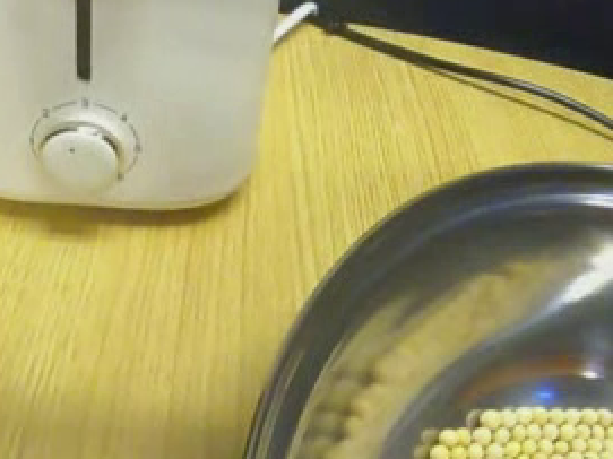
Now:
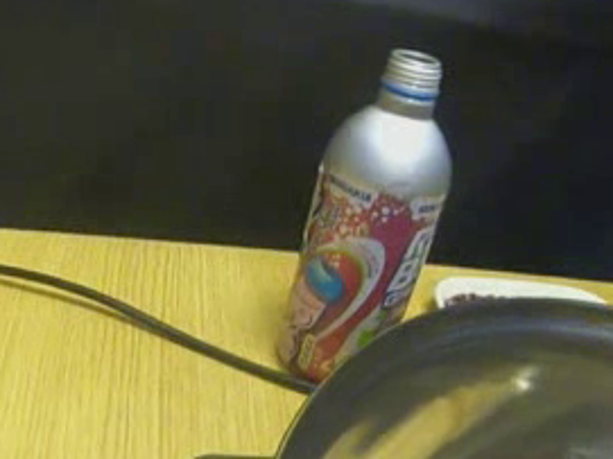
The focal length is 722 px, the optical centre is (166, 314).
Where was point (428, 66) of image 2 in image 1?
out of view
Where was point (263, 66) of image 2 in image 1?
out of view
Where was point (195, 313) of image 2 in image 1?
out of view
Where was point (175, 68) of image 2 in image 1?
out of view
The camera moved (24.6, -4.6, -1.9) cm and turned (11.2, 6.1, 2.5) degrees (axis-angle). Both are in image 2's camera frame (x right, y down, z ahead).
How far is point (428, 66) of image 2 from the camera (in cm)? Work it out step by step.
Same point in image 1: out of view, so can't triangulate
Depth by eye ≈ 27.4 cm
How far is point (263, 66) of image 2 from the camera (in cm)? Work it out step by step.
Same point in image 1: out of view, so can't triangulate
Depth by eye ≈ 50.2 cm
